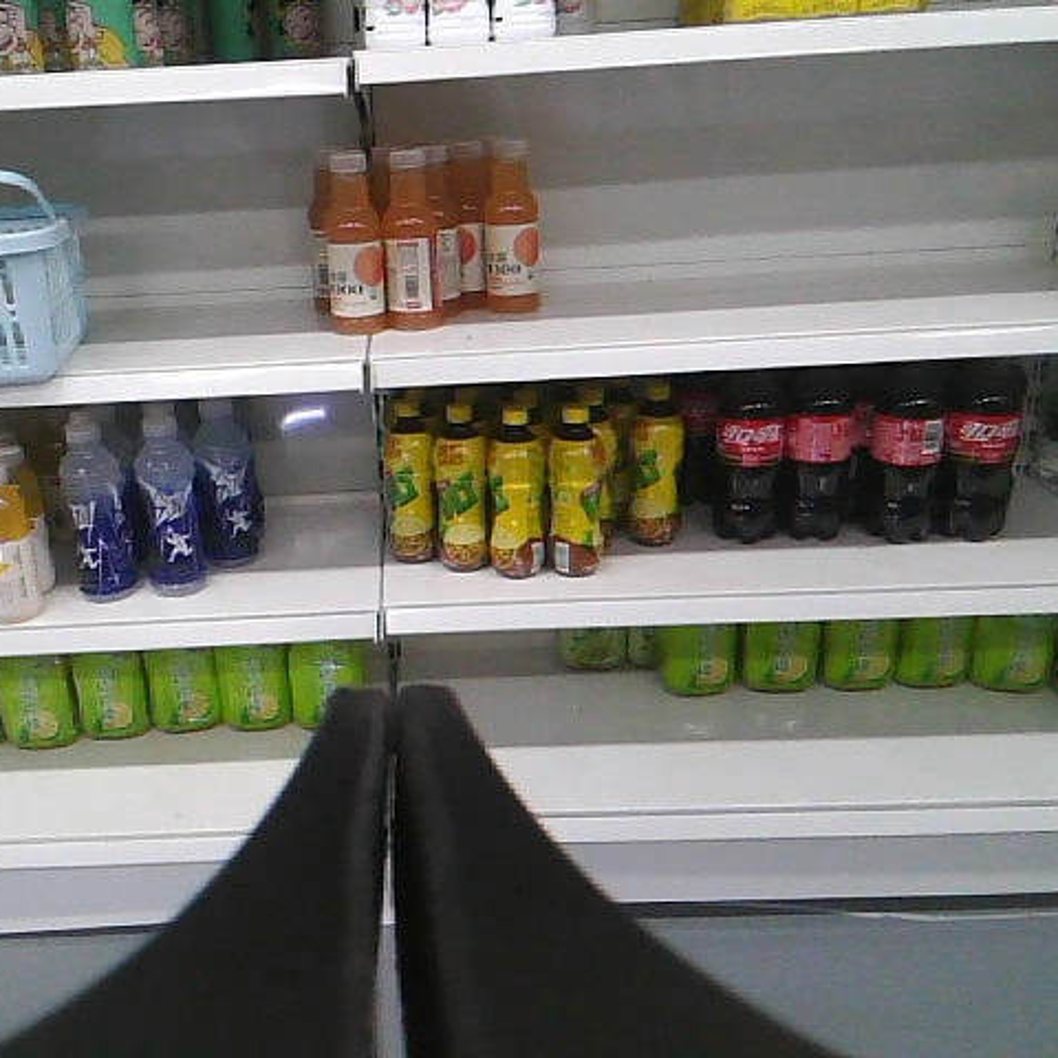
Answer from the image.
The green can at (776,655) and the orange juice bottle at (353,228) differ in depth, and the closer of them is the orange juice bottle.
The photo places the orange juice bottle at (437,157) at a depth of 1253 millimetres.
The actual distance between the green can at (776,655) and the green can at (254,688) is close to 705 millimetres.
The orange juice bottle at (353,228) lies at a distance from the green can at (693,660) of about 740 millimetres.
